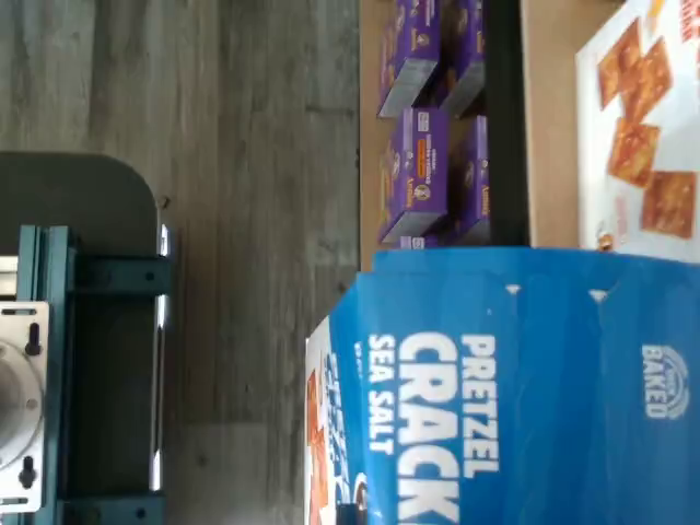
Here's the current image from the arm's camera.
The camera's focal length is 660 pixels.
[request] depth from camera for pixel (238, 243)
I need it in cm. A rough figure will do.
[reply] Roughly 106cm
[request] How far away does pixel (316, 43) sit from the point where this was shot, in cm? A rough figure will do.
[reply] Roughly 114cm
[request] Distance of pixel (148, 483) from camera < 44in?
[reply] Yep
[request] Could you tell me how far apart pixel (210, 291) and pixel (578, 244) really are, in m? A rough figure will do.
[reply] Roughly 0.77m
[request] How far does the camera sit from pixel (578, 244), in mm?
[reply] Roughly 354mm
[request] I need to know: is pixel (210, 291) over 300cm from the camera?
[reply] Nope
